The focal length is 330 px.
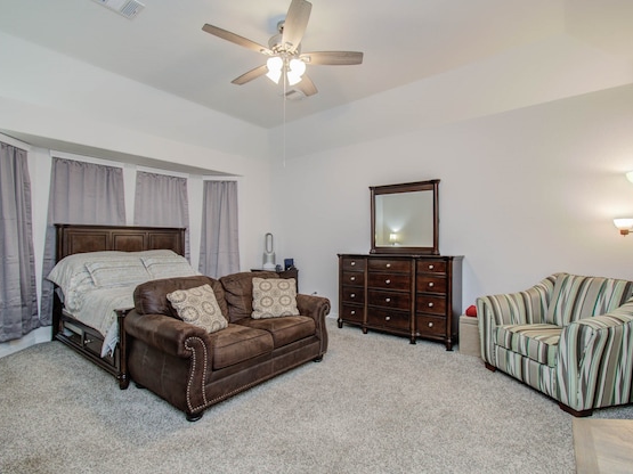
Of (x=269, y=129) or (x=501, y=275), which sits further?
(x=269, y=129)

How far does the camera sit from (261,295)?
3.43m

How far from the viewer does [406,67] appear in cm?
340

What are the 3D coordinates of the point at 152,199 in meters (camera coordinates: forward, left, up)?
(5.00, 2.44, 0.55)

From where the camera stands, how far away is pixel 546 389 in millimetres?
2402

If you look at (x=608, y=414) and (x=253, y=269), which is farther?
(x=253, y=269)

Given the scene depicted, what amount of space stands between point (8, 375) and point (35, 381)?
0.37 metres

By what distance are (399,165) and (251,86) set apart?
2.17 metres

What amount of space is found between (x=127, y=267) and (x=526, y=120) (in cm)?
486

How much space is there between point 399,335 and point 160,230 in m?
3.69

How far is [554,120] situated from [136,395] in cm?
473

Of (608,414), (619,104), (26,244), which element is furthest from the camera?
(26,244)

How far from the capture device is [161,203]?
16.7 ft

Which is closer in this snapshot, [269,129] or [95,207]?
[95,207]

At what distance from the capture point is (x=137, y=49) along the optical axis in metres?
3.17

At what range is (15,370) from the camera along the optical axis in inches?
128

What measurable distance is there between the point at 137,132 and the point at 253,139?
1.73 meters

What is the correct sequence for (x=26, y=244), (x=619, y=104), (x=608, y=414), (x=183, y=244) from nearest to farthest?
1. (x=608, y=414)
2. (x=619, y=104)
3. (x=26, y=244)
4. (x=183, y=244)

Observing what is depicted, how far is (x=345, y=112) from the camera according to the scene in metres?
4.49

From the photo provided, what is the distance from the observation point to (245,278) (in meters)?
3.58

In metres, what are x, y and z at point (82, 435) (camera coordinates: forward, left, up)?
(2.17, 1.50, -1.28)

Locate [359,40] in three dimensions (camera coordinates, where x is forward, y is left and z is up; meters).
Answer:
(2.96, -0.40, 1.79)

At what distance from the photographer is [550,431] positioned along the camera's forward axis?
2.05 meters
